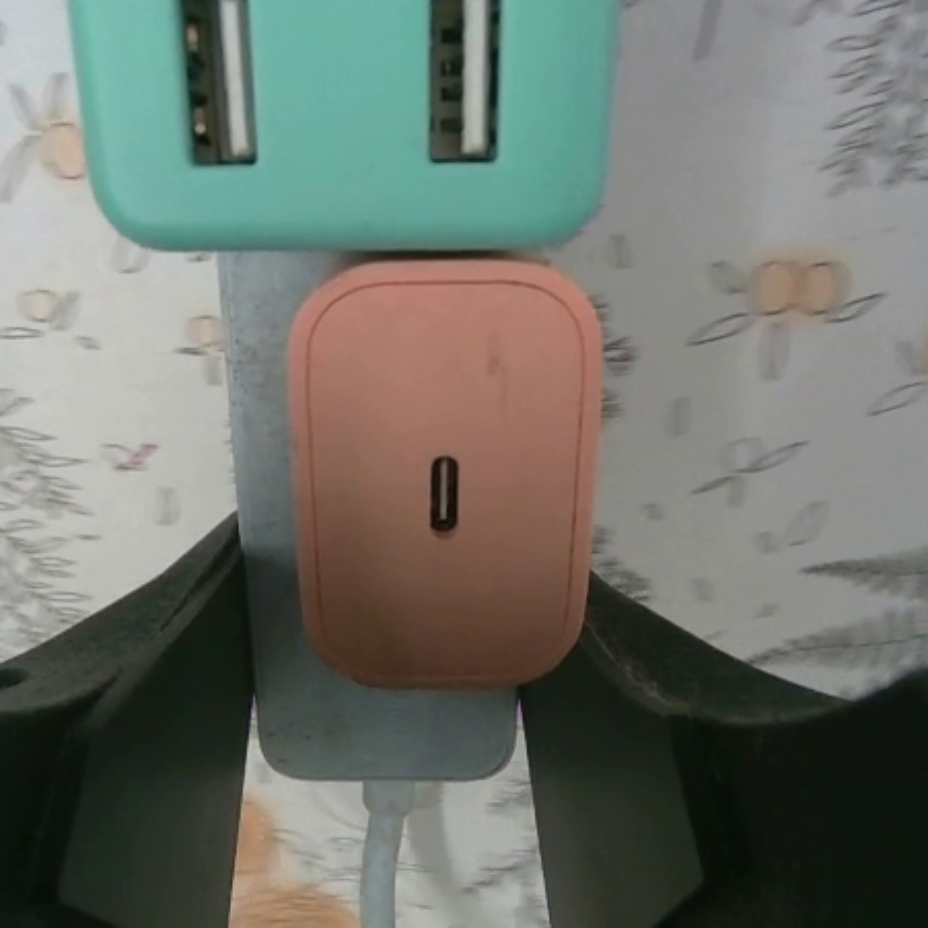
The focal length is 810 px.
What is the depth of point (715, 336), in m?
0.14
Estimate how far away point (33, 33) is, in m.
0.12
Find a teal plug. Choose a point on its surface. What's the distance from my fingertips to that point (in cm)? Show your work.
Where the fingertips would meet: pixel (389, 535), depth ≈ 14.9 cm
Teal plug: pixel (365, 95), depth ≈ 5.8 cm
Forward = object depth − fingertip depth = 5.8 − 14.9 = -9.1 cm
Right of the fingertips ≈ -0.1 cm
Down from the fingertips ≈ -4.3 cm
Distance = √(forward² + right² + down²) = √((-9.1)² + (-0.1)² + (-4.3)²) = 10.1 cm
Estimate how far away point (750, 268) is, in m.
0.14
